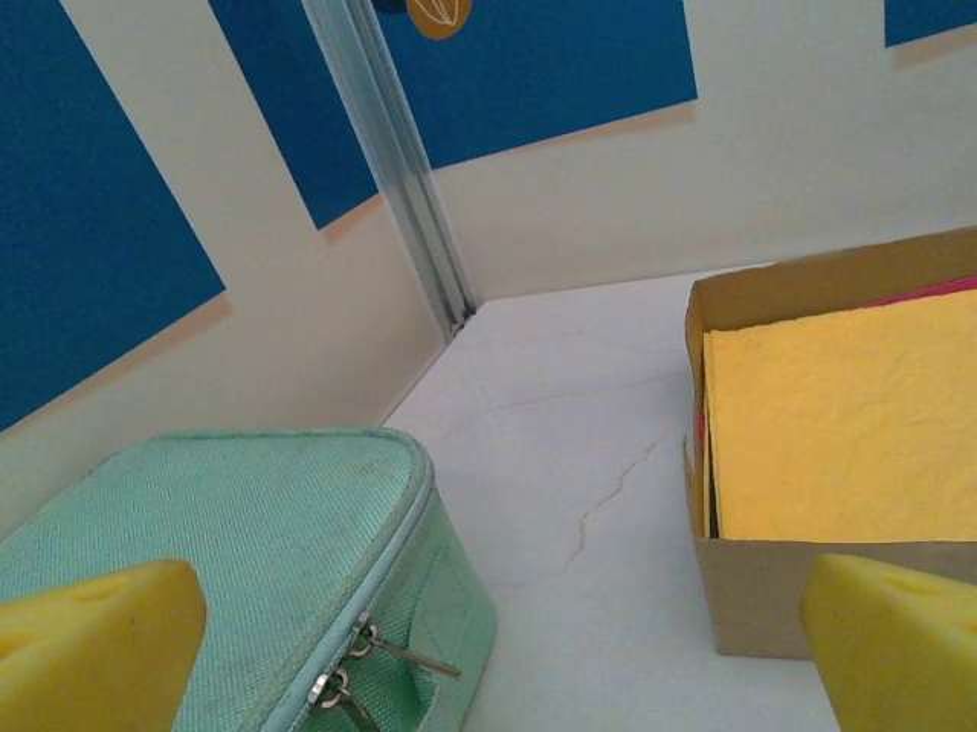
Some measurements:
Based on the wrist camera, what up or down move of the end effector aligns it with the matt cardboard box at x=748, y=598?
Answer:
down by 0.08 m
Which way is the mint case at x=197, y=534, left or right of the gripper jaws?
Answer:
left
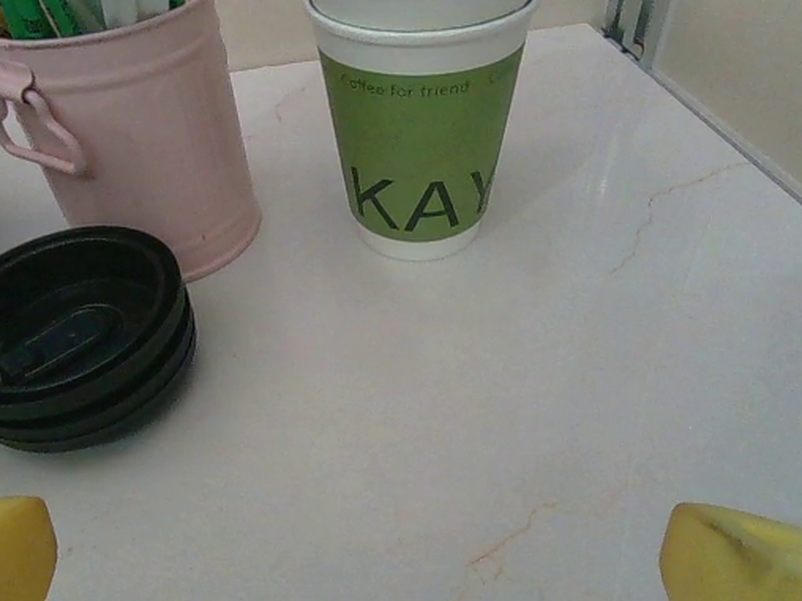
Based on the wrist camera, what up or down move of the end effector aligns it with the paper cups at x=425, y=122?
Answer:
up by 0.03 m
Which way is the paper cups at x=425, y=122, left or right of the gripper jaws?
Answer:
right
